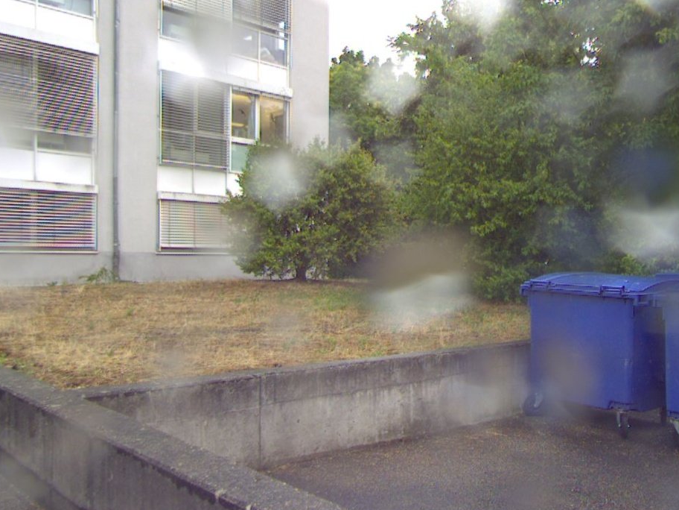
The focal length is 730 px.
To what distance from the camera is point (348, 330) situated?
24.8ft

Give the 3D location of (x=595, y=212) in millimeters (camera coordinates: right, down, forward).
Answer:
(3792, -598, 10746)

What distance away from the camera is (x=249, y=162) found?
16244mm

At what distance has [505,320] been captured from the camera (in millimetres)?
8759

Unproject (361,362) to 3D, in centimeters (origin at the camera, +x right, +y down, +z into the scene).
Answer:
(17, 80, 567)

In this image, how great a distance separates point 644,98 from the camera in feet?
34.7

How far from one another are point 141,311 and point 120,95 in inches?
390

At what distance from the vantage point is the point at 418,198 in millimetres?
12585

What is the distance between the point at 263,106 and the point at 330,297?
14.2m

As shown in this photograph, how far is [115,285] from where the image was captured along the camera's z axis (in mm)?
13202

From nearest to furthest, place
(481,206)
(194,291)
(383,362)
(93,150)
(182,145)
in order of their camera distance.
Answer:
(383,362) < (481,206) < (194,291) < (93,150) < (182,145)

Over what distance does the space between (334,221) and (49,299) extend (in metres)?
6.88

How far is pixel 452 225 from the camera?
1265 cm

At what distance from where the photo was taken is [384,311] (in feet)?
32.7

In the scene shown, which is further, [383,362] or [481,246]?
[481,246]

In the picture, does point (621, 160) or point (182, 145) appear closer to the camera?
point (621, 160)

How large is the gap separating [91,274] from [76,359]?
11.2 m

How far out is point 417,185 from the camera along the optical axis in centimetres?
1301

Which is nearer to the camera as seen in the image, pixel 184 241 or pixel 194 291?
pixel 194 291

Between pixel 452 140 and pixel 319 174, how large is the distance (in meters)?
4.24

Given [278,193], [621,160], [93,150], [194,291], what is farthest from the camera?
[93,150]

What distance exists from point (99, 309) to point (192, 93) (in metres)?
10.9

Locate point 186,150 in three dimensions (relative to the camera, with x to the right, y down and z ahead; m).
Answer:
(-3.95, -2.58, 19.03)
